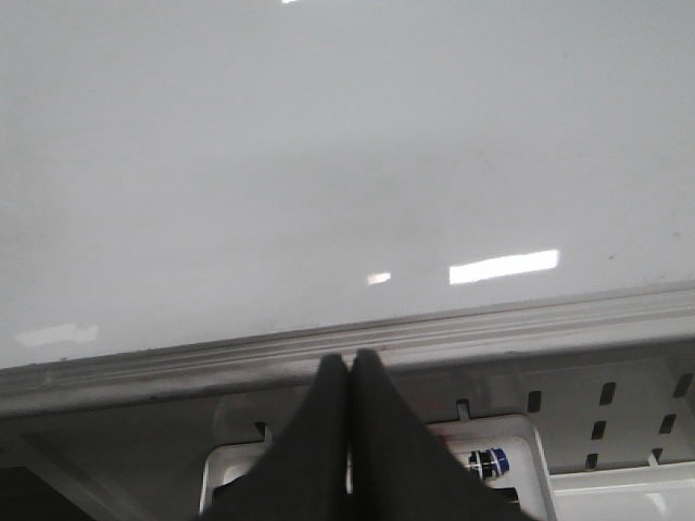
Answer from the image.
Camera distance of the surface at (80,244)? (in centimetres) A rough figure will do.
21 cm
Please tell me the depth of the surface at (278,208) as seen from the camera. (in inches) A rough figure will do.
8 in
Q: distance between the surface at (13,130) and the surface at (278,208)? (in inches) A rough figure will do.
4 in
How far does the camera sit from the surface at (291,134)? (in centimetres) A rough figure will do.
20 cm
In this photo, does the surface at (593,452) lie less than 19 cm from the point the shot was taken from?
no
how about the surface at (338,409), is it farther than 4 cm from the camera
yes
